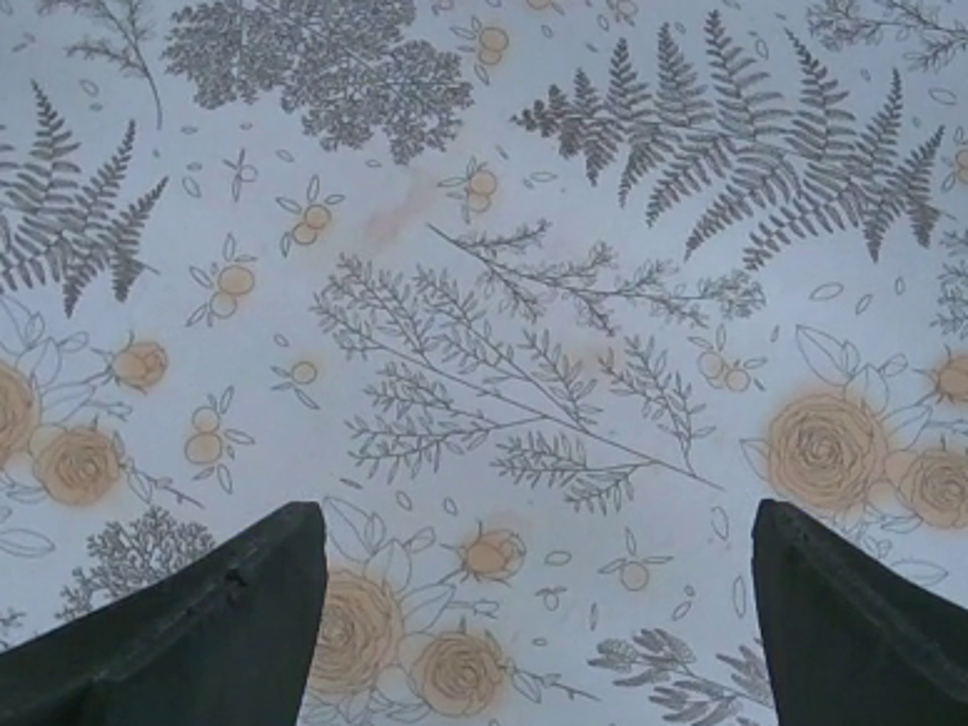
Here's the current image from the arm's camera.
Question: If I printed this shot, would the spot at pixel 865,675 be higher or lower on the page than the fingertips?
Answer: lower

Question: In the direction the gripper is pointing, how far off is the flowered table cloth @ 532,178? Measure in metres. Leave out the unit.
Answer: 0.210

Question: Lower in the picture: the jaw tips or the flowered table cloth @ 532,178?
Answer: the jaw tips

